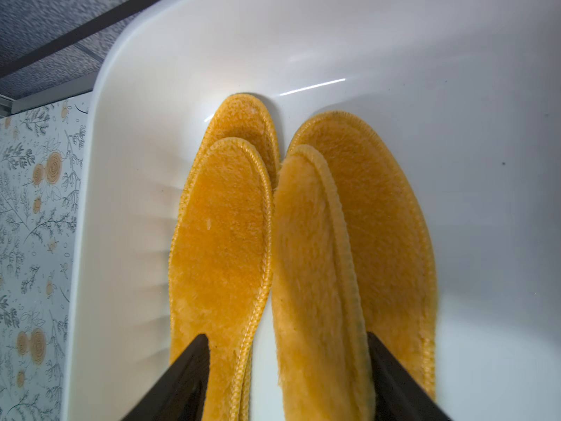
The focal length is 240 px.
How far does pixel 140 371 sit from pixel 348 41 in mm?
227

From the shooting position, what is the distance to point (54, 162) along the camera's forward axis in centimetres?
30.1

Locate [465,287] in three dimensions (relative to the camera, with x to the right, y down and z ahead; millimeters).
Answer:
(89, 34, 112)

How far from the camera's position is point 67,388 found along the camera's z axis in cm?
13.0

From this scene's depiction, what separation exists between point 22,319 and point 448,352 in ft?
1.51

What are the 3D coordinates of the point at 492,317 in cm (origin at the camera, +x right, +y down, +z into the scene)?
(9.8, 4.6, 10.7)

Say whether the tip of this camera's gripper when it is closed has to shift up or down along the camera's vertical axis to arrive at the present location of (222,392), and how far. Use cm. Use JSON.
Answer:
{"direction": "down", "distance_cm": 5.3}

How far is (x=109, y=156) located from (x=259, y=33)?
0.360ft

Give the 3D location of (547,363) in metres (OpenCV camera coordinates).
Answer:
(0.115, 0.062, 0.099)

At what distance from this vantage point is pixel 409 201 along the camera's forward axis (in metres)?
0.12

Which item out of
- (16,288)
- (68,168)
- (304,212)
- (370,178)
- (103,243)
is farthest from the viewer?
(16,288)

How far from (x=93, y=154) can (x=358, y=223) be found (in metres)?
0.15

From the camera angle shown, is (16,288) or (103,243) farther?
(16,288)

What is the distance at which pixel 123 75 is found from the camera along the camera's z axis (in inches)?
5.41

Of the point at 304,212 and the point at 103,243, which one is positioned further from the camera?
the point at 103,243

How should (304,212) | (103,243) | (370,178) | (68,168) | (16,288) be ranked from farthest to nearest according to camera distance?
(16,288) → (68,168) → (103,243) → (370,178) → (304,212)

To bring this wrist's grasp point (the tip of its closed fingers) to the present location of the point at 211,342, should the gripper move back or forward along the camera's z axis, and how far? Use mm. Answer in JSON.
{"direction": "forward", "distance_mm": 54}

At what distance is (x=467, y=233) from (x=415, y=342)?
55 mm

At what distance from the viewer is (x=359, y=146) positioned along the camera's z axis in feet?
0.41

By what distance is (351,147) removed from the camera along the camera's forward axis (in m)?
0.12

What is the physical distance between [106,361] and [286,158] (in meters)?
0.16

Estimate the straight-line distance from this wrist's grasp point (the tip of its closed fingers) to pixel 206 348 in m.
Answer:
0.03

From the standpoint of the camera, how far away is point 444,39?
0.12 meters

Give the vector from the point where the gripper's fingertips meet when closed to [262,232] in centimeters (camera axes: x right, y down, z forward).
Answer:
(-1.2, -3.9, 5.1)

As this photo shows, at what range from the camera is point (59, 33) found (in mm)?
255

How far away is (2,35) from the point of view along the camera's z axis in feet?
0.88

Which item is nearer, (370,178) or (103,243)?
(370,178)
